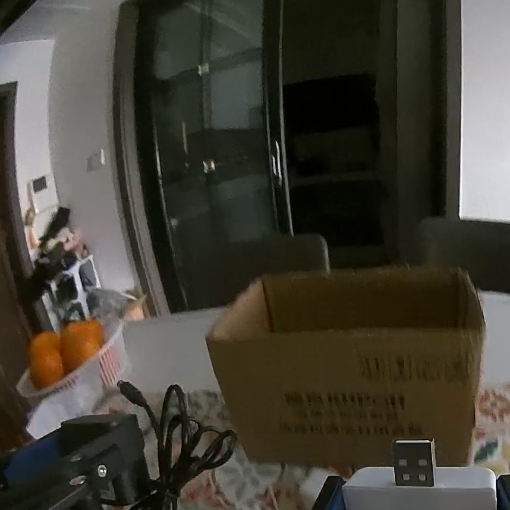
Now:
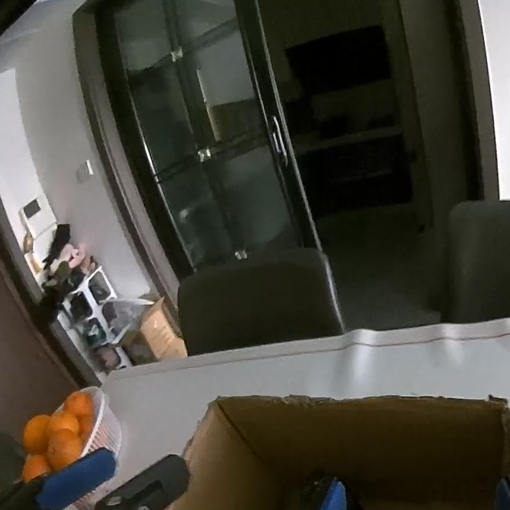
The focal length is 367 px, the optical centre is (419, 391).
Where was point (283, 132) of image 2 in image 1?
[282, 157]
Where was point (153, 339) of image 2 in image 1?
hidden
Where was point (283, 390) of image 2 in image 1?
hidden
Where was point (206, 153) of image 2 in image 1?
[211, 164]
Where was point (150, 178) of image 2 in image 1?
[155, 180]
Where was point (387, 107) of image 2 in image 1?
[365, 154]
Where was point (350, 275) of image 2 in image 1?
hidden
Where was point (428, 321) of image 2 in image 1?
hidden
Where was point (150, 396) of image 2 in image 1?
[157, 336]
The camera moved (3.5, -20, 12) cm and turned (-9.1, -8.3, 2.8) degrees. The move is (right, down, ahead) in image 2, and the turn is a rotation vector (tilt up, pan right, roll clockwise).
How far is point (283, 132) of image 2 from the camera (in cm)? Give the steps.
Match in image 1: (282, 157)
Lens distortion: too large to triangulate
Depth ≈ 102.7 cm
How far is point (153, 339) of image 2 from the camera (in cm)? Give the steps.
Match in image 1: hidden, so can't triangulate
Depth ≈ 141.9 cm
